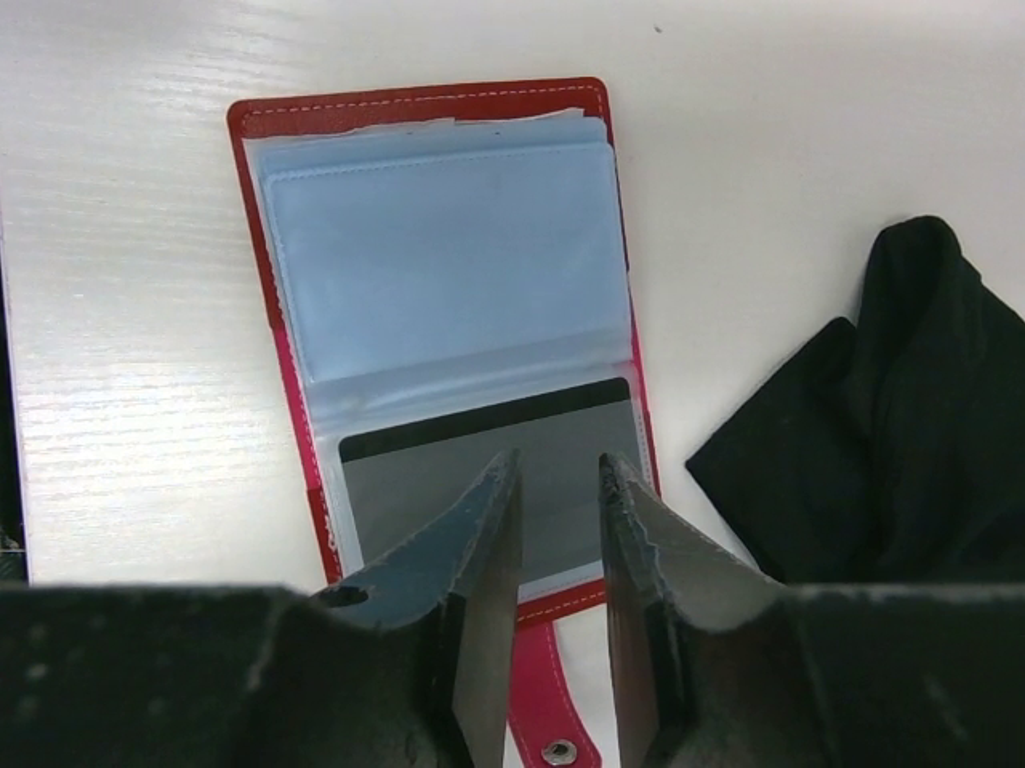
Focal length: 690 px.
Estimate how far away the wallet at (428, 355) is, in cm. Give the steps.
Real size ≈ 10.0 cm
Edges: (282, 375), (634, 329)
Size in pixels = √((634 − 282)² + (375 − 329)²) = 355 px
Depth = focal length × real size ÷ size in pixels = 690 × 10.0 ÷ 355 = 19.4 cm
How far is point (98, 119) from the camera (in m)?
0.166
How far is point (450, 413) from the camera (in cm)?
19.2
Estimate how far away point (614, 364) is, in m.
0.208
